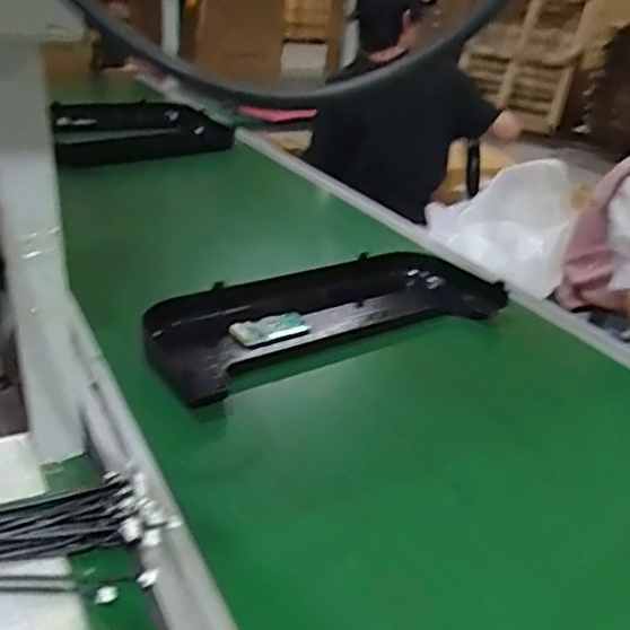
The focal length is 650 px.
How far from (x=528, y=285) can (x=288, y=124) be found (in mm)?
1011

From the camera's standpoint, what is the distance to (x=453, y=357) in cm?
85.6

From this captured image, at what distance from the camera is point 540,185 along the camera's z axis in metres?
1.87

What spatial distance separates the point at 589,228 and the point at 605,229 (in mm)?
32

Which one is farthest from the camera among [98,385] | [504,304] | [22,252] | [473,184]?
[473,184]

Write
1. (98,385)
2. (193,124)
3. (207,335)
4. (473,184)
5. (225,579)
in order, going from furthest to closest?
1. (473,184)
2. (193,124)
3. (207,335)
4. (98,385)
5. (225,579)

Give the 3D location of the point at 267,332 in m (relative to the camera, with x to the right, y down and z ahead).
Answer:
(-0.061, 0.022, 0.829)

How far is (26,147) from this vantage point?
0.48 metres

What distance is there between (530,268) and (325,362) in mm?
1037

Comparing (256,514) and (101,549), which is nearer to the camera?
(101,549)

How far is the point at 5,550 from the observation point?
488 millimetres

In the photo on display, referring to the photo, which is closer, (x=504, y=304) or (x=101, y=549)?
(x=101, y=549)

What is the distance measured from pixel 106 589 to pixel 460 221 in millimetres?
1571

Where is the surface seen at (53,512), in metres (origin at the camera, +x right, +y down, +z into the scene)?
(-0.209, 0.157, 0.519)

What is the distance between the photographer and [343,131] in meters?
1.90

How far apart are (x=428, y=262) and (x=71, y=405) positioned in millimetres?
589

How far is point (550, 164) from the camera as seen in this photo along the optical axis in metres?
1.83

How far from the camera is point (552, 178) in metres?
1.88

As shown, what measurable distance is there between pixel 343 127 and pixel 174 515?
153.9cm

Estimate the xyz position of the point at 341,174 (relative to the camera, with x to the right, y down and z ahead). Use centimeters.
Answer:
(8.2, -43.4, 200.7)

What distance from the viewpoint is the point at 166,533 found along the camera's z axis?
51.9 centimetres

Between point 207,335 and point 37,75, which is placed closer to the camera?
point 37,75

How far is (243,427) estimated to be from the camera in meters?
0.65
